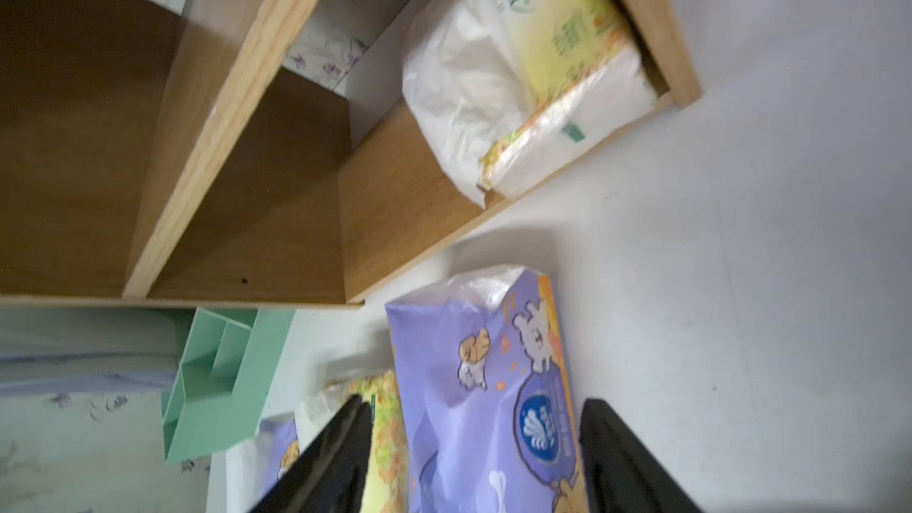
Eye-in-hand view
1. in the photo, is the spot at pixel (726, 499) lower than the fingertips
Yes.
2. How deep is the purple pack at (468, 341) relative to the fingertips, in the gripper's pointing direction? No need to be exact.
Approx. 3 inches.
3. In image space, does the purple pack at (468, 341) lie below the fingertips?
No.
